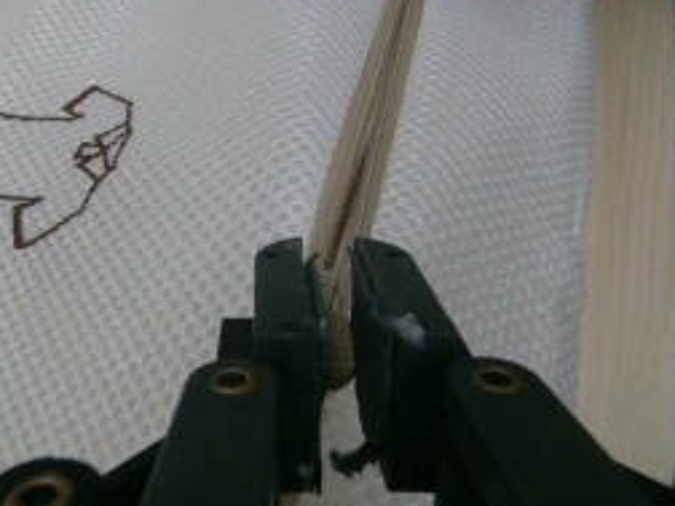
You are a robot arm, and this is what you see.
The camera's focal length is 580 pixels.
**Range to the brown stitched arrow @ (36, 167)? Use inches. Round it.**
7 in

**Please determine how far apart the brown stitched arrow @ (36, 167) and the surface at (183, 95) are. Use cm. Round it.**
6 cm

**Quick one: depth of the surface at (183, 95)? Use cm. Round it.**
20 cm

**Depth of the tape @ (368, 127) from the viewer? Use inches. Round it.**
8 in

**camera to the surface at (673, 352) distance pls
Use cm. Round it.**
17 cm

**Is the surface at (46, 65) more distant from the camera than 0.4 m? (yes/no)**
No

